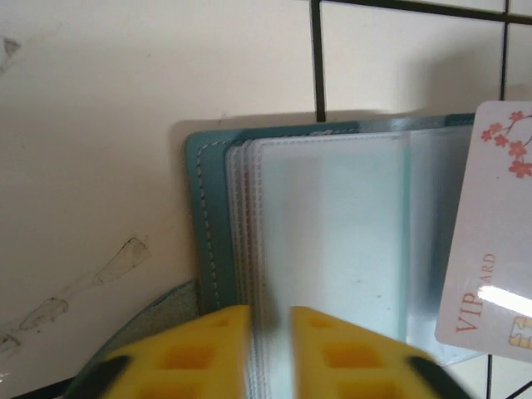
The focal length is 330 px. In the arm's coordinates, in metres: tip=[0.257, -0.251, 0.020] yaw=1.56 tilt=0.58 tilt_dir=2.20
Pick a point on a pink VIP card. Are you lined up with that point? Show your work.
Pink VIP card: at (485, 316)
Where the gripper would land: (266, 318)
Offset right in the image ≈ 0.076 m
Offset up in the image ≈ -0.008 m
Image right, in the arm's axes = (cos(yaw), sin(yaw)) = (cos(1.56), sin(1.56)) = (0.011, 1.000)
Image up, in the arm's axes = (-sin(yaw), cos(yaw)) = (-1.000, 0.011)
Move = offset right × image right + offset up × image up = 0.076 × (0.011, 1.000) + (-0.008) × (-1.000, 0.011) = (0.009, 0.076) m
Target = tip + move = (0.257, -0.251) + (0.009, 0.076) = (0.266, -0.175) m
Distance to move = √(0.009² + 0.076²) = 0.077 m
Lined up (within 0.02 m)? 0.077 ≥ 0.02, so no
